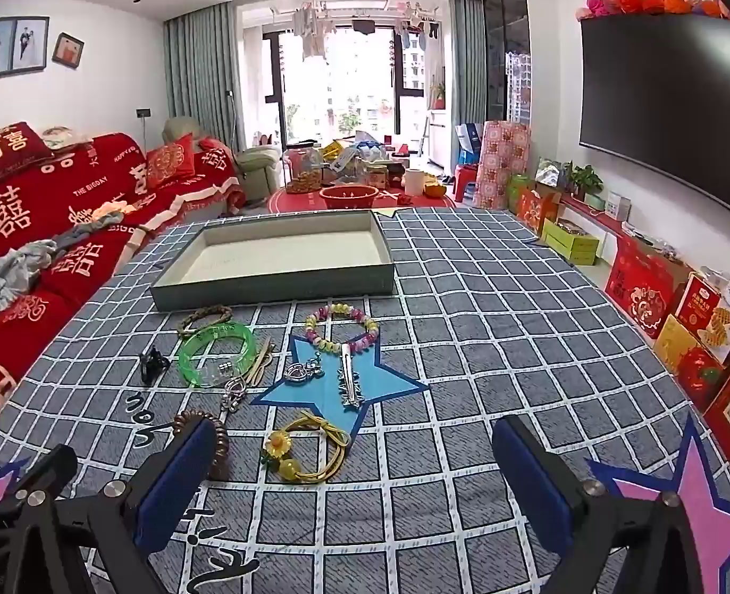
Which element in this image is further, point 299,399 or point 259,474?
point 299,399

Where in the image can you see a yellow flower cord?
(309,449)

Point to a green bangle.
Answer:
[218,351]

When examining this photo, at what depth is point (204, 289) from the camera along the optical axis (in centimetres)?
33.9

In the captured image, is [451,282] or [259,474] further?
[451,282]

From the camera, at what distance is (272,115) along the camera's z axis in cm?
416.9

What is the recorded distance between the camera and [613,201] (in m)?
1.646

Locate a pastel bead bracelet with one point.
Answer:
(343, 327)

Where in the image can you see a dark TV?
[681, 100]

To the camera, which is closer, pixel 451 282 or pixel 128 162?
pixel 451 282

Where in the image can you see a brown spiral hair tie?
[222, 439]

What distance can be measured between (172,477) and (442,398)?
8.14 inches

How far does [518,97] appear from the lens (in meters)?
2.310

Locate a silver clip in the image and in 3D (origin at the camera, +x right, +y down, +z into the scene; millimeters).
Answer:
(349, 382), at (-12, 66, 247)

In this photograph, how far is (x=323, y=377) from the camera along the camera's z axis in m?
0.260

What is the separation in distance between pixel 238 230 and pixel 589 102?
8.151 feet

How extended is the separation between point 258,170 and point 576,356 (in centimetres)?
266.3

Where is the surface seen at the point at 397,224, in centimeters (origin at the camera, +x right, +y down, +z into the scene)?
(5.7, -12.7, 56.8)

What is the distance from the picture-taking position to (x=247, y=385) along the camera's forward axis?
0.249 meters

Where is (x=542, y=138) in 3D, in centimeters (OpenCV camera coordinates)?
(152.0, -139.4, 228.1)

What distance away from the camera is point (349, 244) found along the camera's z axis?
19.32 inches

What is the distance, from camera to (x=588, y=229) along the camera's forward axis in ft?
5.709

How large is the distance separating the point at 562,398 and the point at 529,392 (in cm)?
3.2
